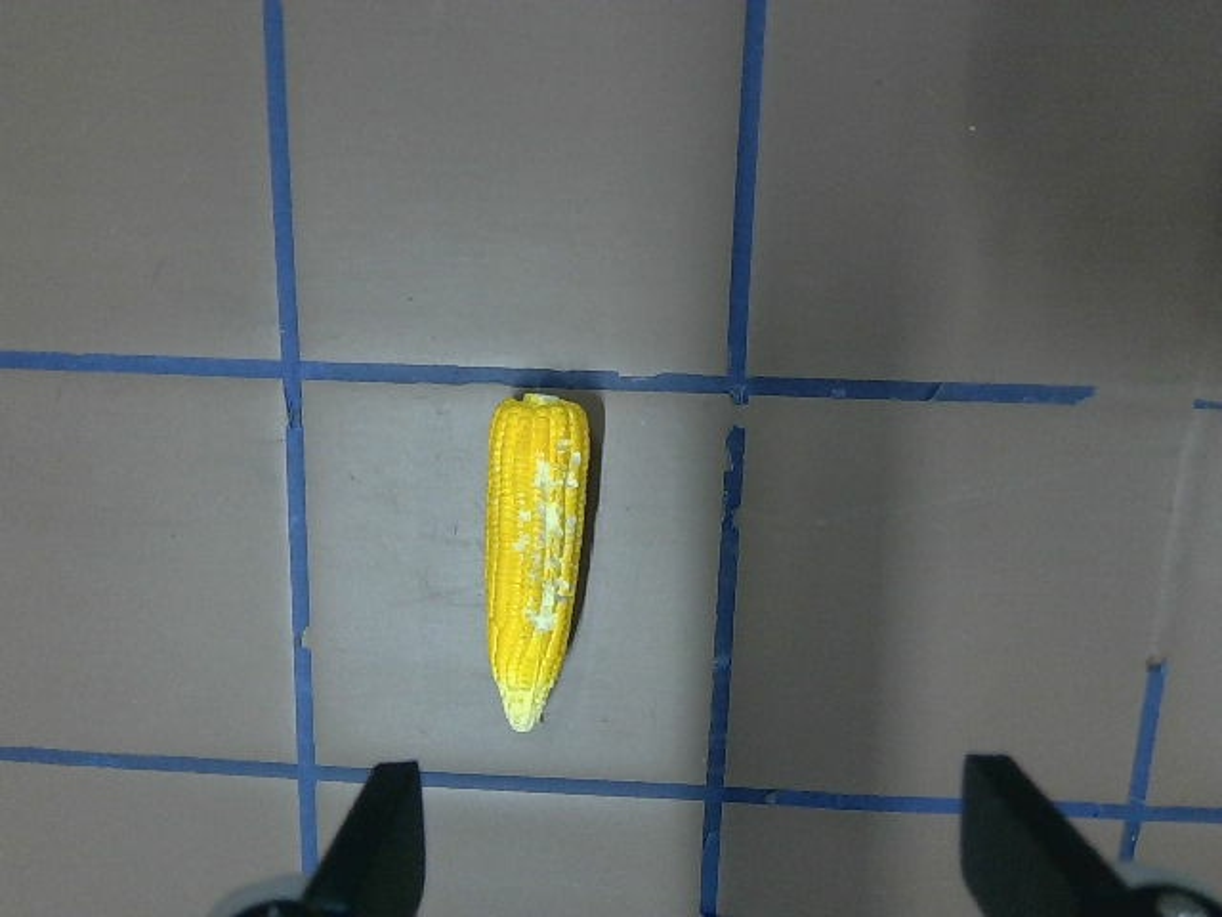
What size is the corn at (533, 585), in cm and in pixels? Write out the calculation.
Actual size: about 18.2 cm
Edge pixels: (527, 731), (541, 397)
Apparent size = sqrt((541 - 527)^2 + (731 - 397)^2) = 334 px
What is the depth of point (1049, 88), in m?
0.432
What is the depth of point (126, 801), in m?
0.533
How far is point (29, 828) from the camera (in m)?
0.539
